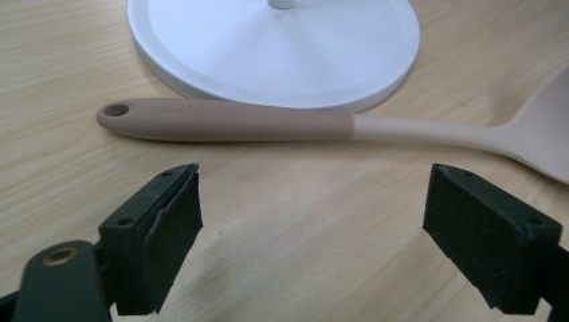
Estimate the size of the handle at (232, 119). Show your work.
Real size ≈ 13.1 cm
Opposite edges: (97, 119), (352, 119)
Size in the image = 352 − 97 = 255 px
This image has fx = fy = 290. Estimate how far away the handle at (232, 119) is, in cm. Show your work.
Distance = focal length × real size / size in the image = 290 × 13.1 / 255 = 14.9 cm
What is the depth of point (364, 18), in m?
0.217
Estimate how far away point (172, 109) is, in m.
0.147
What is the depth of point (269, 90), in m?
0.168
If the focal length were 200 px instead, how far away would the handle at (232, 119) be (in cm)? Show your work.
Distance = focal length × real size / size in the image = 200 × 13.1 / 255 = 10.3 cm
